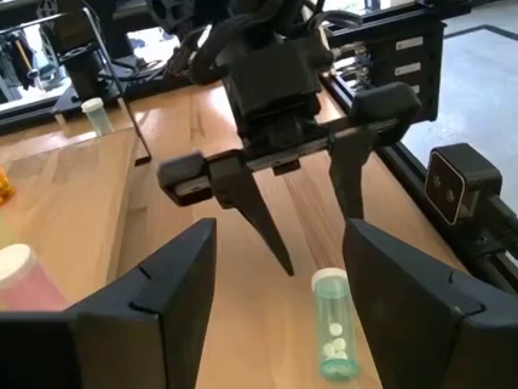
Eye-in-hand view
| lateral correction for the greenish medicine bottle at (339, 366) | right by 1.7 in |
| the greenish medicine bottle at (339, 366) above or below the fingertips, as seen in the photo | below |
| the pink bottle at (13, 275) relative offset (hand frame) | left by 5.2 in / down by 2.5 in / forward by 3.0 in |
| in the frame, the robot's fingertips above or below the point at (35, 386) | above |
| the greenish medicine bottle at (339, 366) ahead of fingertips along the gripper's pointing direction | 3.0 in |
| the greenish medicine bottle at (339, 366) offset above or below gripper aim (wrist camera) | down by 4.9 in |
